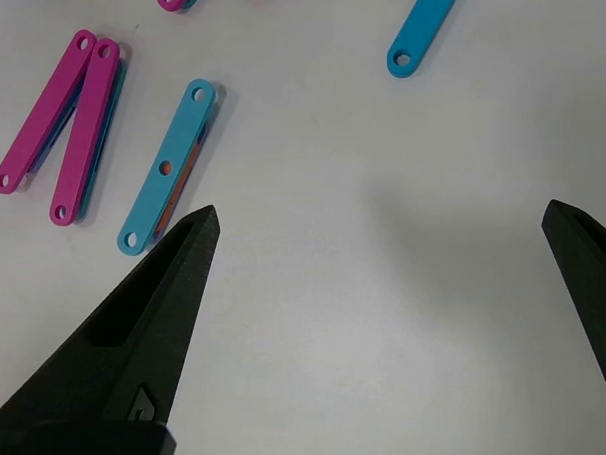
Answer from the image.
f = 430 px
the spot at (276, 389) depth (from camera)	9.8 inches
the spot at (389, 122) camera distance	9.5 inches
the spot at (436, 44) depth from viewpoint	9.3 inches
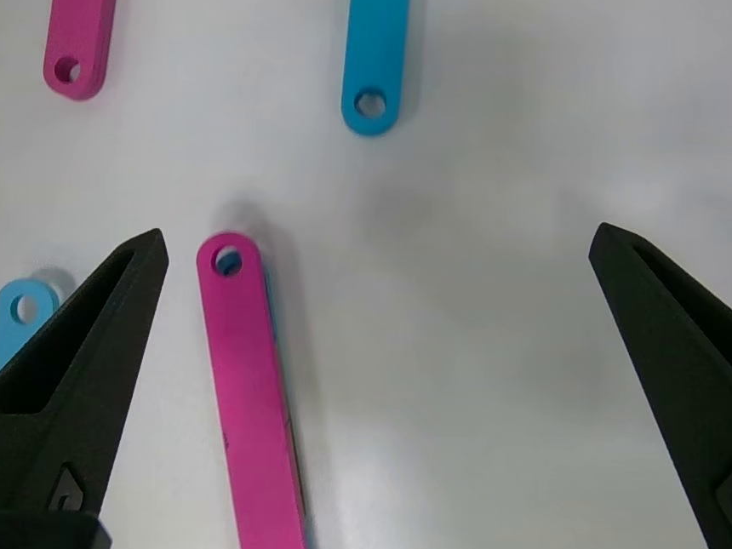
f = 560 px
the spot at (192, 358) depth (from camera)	6.9 inches
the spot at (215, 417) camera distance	6.9 inches
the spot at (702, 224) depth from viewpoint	6.5 inches
